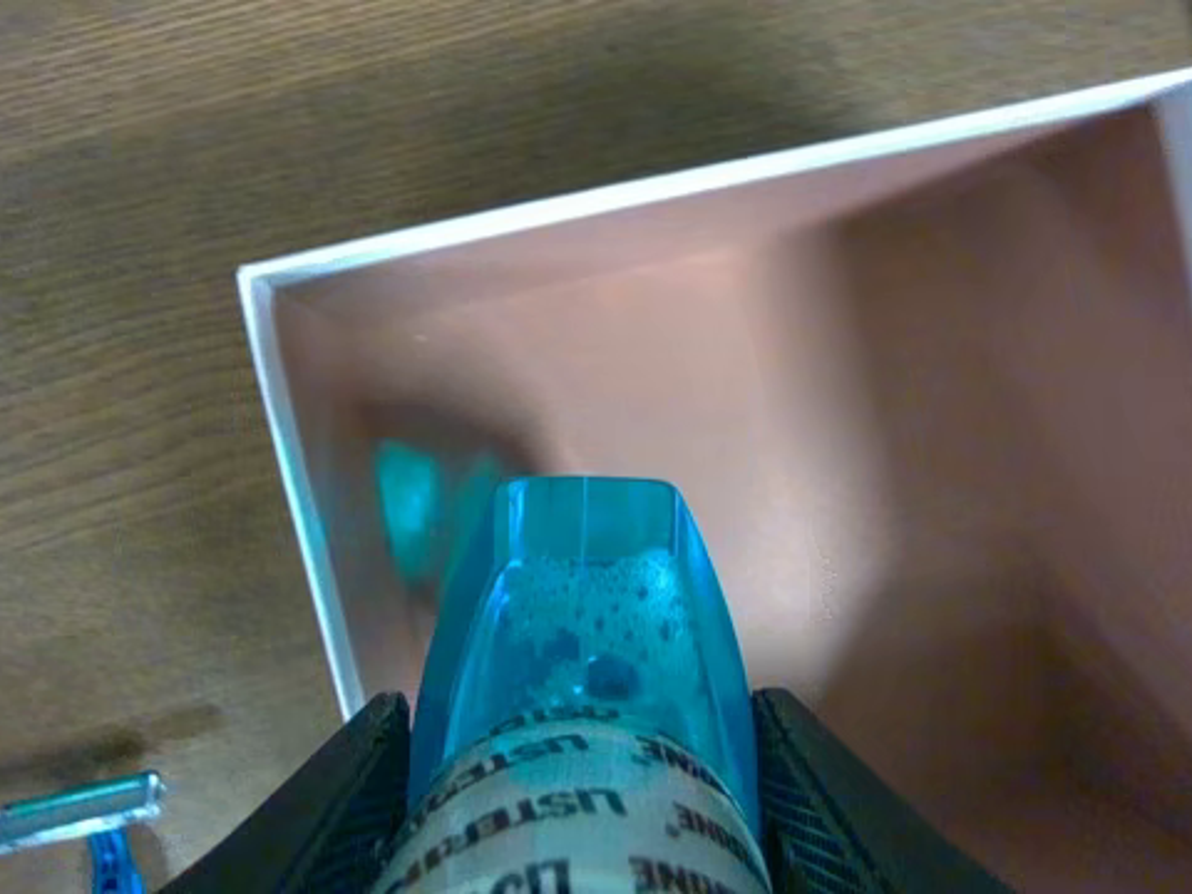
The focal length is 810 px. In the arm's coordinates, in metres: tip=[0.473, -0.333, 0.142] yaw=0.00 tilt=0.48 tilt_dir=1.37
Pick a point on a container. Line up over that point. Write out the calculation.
Container: at (905, 334)
Where the gripper would land: (582, 733)
Gap right in the image ≈ 0.114 m
Gap up in the image ≈ 0.073 m
Image right, in the arm's axes = (cos(yaw), sin(yaw)) = (cos(0.00), sin(0.00)) = (1.000, 0.000)
Image up, in the arm's axes = (-sin(yaw), cos(yaw)) = (0.000, 1.000)
Move = gap right × image right + gap up × image up = 0.114 × (1.000, 0.000) + 0.073 × (0.000, 1.000) = (0.114, 0.073) m
New position = tip + move = (0.473, -0.333) + (0.114, 0.073) = (0.587, -0.260) m
Distance to move = √(0.114² + 0.073²) = 0.135 m
Already lined up (within 0.02 m)? 0.135 ≥ 0.02, so no
